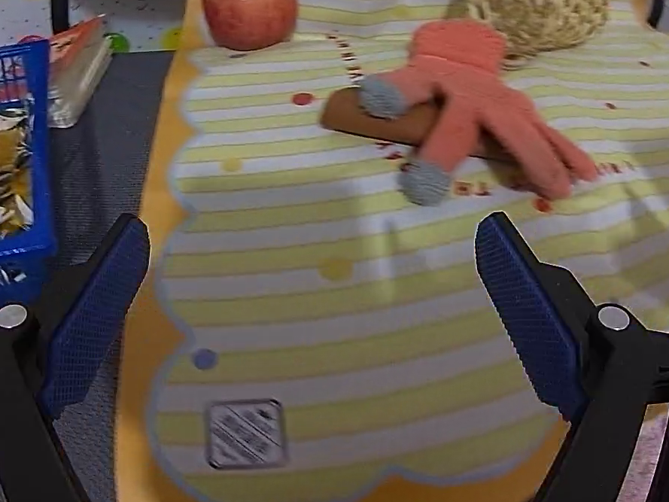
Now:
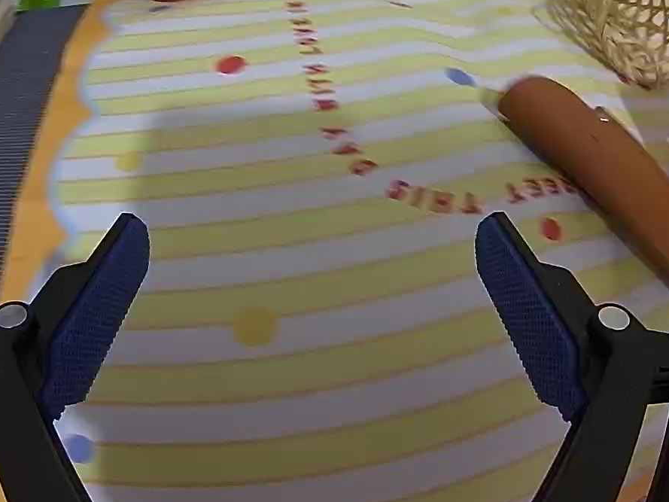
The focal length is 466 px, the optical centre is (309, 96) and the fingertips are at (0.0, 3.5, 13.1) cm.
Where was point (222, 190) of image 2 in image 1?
[305, 183]
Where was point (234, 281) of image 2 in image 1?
[318, 240]
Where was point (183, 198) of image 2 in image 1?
[275, 188]
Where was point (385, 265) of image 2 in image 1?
[425, 227]
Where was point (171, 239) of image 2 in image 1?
[269, 215]
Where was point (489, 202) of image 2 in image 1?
[498, 189]
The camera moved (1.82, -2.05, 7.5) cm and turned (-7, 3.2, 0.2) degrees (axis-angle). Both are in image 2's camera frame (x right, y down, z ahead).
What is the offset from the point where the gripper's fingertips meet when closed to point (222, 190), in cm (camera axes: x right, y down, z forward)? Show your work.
Same point in image 1: (305, 183)
Lens distortion: small
Corrected for the turn = (305, 183) rotated by (7, -3.2, -0.2) degrees = (279, 125)
Parallax in y = 125 - 190 = -65 px
Pixels from centre = 125 - 96 = 29 px
Depth = (focal length * move down - pixels from centre * move ahead) / parallax = (466 * (-2.05) - 29 * 7.5) / (-65) = (-955.3 - 217.5) / (-65) = -1172.8 / (-65) = 18.0 cm
Right of the camera: about -3.5 cm
Down from the camera: about 3.7 cm
Offset = (right, down, depth) - fingertips = (-3.5, 3.7, 18.0) - (0.0, 3.5, 13.1) = (-3.5, 0.2, 4.9) cm
If I closed now, would that point be between the fingertips? no
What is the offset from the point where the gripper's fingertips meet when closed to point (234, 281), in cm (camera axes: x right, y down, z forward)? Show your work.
Same point in image 1: (318, 240)
Lens distortion: small
Corrected for the turn = (318, 240) rotated by (7, -3.2, -0.2) degrees = (292, 180)
Parallax in y = 180 - 281 = -101 px
Pixels from centre = 180 - 96 = 84 px
Depth = (focal length * move down - pixels from centre * move ahead) / parallax = (466 * (-2.05) - 84 * 7.5) / (-101) = (-955.3 - 630) / (-101) = -1585.3 / (-101) = 15.7 cm
Right of the camera: about -2.7 cm
Down from the camera: about 6.6 cm
Offset = (right, down, depth) - fingertips = (-2.7, 6.6, 15.7) - (0.0, 3.5, 13.1) = (-2.7, 3.1, 2.6) cm
If I closed now, would that point be between the fingertips? no
